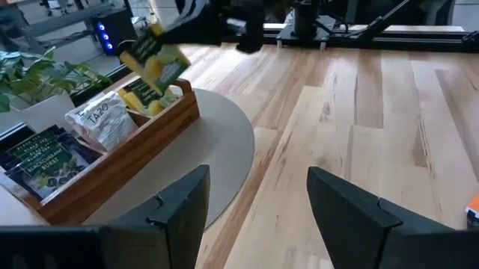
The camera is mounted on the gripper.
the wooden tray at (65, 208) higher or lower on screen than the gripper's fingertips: lower
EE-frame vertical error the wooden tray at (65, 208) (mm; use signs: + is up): -99
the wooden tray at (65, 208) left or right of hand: left
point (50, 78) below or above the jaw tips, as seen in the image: above
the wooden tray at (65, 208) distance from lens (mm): 246
